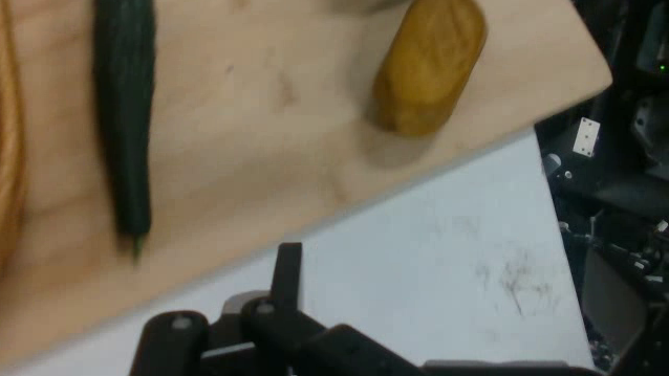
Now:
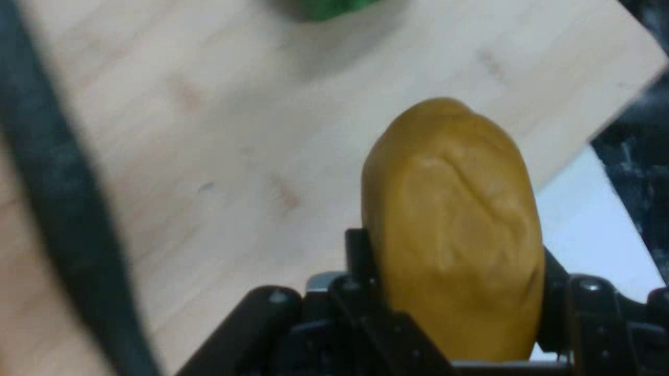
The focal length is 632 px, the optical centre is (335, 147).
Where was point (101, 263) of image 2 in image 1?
[137, 88]
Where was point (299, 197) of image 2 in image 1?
[299, 97]
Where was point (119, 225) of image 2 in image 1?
[158, 73]
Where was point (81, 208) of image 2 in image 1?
[136, 45]
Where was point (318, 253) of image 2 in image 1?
[299, 142]
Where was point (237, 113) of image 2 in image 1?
[273, 23]
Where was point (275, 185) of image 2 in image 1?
[284, 83]
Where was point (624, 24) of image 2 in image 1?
[590, 49]
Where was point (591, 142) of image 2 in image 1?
[538, 130]
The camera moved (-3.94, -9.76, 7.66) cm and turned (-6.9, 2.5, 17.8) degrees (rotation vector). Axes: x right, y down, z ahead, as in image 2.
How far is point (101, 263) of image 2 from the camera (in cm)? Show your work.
Match in image 1: (137, 88)
Lens distortion: small
Without the rotation = (137, 88) rotated by (6.9, -2.5, -17.8) degrees = (83, 80)
Parallax in y = 80 − 263 = -183 px
Pixels from centre = 80 − 147 = -67 px
Depth = (focal length × move down − pixels from centre × move ahead) ÷ parallax = (632 × (-9.76) − (-67) × 7.66) ÷ (-183) = (-6168.32 − (-513.22)) ÷ (-183) = -5655.1 ÷ (-183) = 30.9 cm
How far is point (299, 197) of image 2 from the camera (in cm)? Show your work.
Match in image 1: (299, 97)
Lens distortion: small
Without the rotation = (299, 97) rotated by (6.9, -2.5, -17.8) degrees = (245, 38)
Parallax in y = 38 − 197 = -159 px
Pixels from centre = 38 − 147 = -109 px
Depth = (focal length × move down − pixels from centre × move ahead) ÷ parallax = (632 × (-9.76) − (-109) × 7.66) ÷ (-159) = (-6168.32 − (-834.94)) ÷ (-159) = -5333.38 ÷ (-159) = 33.5 cm
